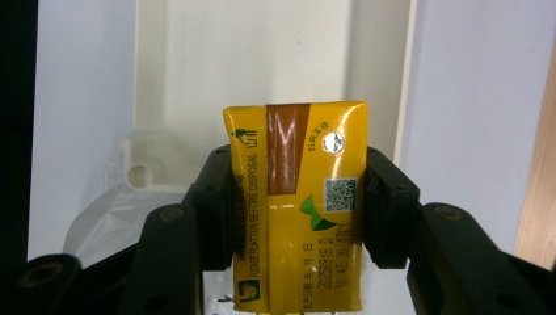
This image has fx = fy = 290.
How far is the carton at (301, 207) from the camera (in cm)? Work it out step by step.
True span ~ 3.9 cm
Edges: (235, 211), (364, 205)
Apparent span = sqrt((364 - 235)**2 + (211 - 205)**2) = 129 px
Depth = focal length * true span / apparent span = 290 * 3.9 / 129 = 8.8 cm
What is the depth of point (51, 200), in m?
0.27
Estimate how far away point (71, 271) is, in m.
0.05
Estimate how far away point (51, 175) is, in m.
0.26
